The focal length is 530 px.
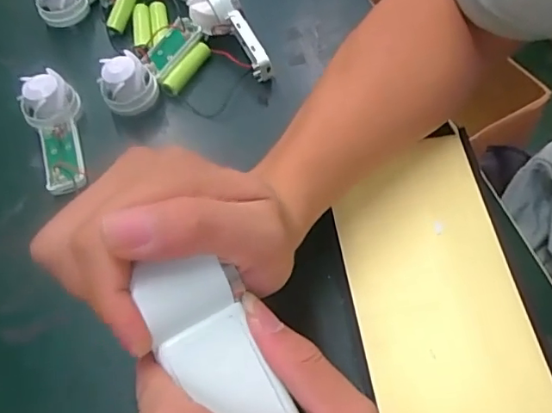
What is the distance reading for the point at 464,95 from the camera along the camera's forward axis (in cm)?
35.4

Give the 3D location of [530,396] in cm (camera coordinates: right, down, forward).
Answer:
(14.3, 10.7, 29.2)

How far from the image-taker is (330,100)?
0.311 metres

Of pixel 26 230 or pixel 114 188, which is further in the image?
pixel 26 230

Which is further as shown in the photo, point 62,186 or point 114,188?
point 62,186

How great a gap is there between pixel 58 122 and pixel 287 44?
0.189 metres

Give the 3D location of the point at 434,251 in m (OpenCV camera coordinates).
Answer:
(0.102, 0.029, 0.337)

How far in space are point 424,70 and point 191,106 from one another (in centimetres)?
17.3

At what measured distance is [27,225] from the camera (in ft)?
1.158

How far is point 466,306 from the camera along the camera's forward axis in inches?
12.57

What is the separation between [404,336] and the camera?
1.012 ft

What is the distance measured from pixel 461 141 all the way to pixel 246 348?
9.42 inches

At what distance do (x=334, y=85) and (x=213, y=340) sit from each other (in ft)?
0.581

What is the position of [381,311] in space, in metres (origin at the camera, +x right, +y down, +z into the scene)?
(0.063, 0.063, 0.314)

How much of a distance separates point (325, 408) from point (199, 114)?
0.255 metres

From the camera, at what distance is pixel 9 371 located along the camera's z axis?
30.9 cm

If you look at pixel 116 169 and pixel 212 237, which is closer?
pixel 212 237

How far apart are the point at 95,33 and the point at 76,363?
11.03 inches

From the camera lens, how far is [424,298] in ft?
1.053

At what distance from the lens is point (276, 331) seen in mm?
213

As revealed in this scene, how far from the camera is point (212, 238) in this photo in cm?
19.6

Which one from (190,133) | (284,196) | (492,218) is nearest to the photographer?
(284,196)

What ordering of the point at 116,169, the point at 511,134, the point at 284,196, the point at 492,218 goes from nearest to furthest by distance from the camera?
the point at 116,169 < the point at 284,196 < the point at 492,218 < the point at 511,134
